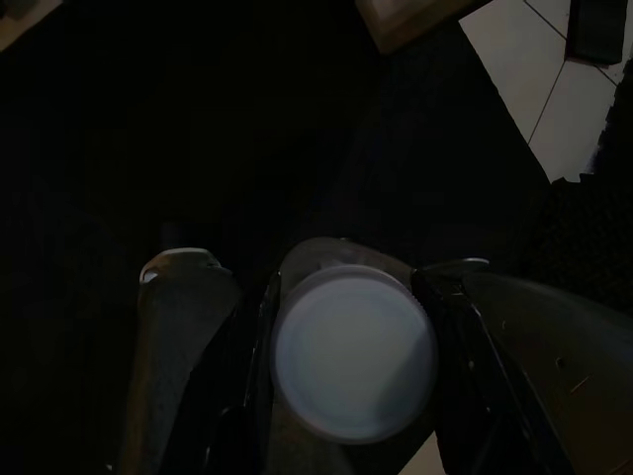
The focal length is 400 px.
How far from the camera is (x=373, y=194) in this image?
2.047 feet

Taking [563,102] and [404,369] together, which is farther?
[563,102]

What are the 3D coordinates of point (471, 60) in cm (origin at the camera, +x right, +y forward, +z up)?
(26.6, 68.2, 30.8)

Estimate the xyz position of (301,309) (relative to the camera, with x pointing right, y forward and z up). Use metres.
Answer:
(-0.004, 0.084, -0.015)

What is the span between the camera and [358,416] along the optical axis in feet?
0.273

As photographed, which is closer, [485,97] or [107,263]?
[107,263]

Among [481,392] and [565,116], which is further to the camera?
[565,116]

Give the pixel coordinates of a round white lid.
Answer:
[354,365]

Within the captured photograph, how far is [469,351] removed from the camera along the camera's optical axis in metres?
0.075

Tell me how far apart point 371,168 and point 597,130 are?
1.943ft

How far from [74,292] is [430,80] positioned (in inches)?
24.05

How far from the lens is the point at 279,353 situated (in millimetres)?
83

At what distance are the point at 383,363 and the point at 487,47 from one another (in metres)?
0.789

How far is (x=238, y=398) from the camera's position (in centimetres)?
6.7

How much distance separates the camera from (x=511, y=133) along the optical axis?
0.741m

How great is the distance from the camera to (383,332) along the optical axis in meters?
0.085

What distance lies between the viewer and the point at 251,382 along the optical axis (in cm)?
7.0

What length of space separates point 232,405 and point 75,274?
51.2cm
